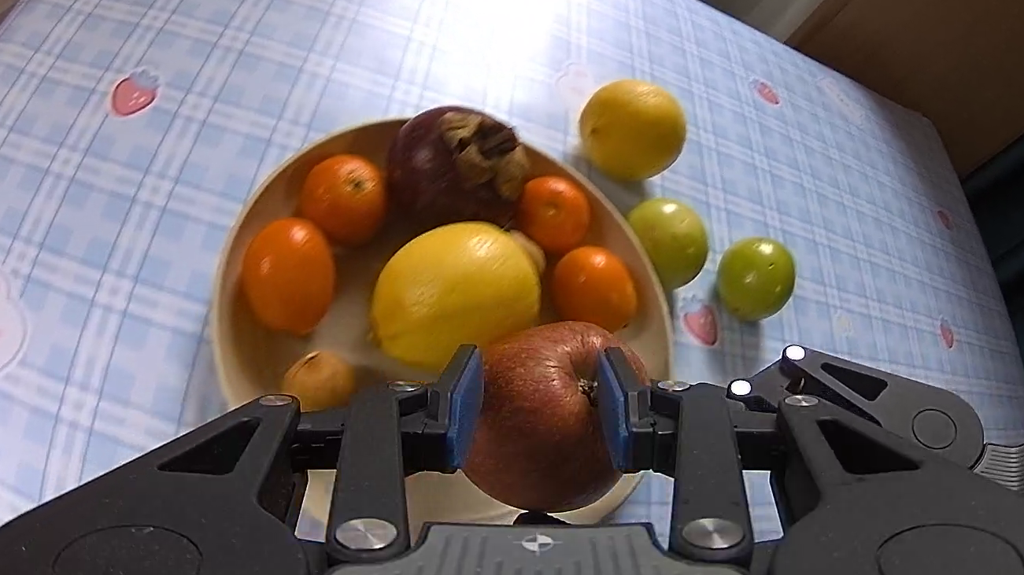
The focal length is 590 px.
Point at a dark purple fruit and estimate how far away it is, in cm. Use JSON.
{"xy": [457, 165], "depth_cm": 22.6}
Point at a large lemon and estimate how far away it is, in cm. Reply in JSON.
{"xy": [457, 291], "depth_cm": 20.0}
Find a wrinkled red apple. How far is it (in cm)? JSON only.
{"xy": [544, 417], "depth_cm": 13.8}
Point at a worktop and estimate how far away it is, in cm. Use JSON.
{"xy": [182, 4], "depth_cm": 27.2}
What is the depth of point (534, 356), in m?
0.15
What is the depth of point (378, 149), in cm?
25.7
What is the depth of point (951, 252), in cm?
49.7
